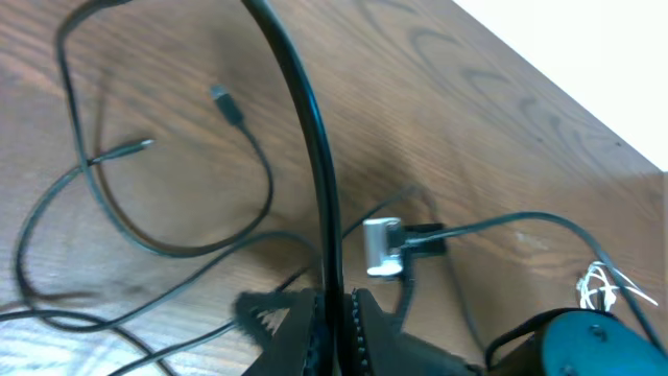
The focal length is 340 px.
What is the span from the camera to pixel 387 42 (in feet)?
1.40

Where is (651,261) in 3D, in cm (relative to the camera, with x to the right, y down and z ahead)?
(68.0, 15.7, 72.4)

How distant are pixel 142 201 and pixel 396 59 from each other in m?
0.33

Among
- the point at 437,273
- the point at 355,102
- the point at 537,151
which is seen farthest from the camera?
the point at 537,151

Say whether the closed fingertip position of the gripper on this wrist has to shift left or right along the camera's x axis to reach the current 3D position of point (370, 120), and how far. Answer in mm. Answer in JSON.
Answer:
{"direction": "right", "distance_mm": 40}

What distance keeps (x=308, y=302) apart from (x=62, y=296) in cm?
25.3

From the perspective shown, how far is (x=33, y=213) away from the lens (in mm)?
240

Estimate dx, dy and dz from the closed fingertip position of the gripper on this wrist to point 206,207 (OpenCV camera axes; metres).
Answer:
(-0.113, -0.017, 0.202)

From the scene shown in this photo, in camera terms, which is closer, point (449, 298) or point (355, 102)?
point (355, 102)

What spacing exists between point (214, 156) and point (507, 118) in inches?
17.65

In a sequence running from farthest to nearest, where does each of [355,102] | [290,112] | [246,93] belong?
[355,102]
[290,112]
[246,93]

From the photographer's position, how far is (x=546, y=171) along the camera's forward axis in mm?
565

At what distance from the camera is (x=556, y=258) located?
550mm

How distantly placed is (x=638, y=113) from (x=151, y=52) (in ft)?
2.69

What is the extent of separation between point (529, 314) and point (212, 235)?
1.536ft

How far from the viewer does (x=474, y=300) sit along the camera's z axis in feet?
1.46

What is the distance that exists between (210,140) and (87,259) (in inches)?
5.22

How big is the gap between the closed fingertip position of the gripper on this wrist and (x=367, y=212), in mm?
286

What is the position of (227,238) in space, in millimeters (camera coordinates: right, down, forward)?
(-98, 44, 302)

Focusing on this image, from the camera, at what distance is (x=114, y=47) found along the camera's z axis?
0.28 m

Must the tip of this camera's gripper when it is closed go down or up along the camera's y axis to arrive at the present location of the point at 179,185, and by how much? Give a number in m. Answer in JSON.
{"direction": "up", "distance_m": 0.037}

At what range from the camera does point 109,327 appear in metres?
0.25

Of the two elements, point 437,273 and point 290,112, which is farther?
point 437,273

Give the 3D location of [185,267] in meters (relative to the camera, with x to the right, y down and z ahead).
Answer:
(-0.127, 0.066, 0.283)

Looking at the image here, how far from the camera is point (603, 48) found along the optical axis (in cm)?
52.4

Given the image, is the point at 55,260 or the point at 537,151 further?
the point at 537,151

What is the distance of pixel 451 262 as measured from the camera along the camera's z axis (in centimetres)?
43.3
